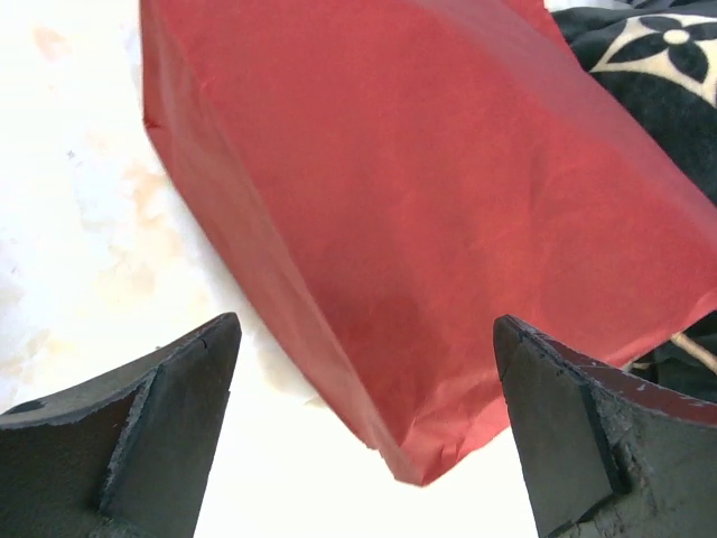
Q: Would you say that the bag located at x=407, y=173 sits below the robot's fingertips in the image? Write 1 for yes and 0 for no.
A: 0.
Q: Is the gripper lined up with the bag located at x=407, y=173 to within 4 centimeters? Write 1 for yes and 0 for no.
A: 1
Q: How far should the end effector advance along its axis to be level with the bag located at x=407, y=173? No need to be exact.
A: 3 inches in the pointing direction.
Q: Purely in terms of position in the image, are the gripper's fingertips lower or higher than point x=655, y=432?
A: In the image, the gripper's fingertips appear higher than point x=655, y=432.
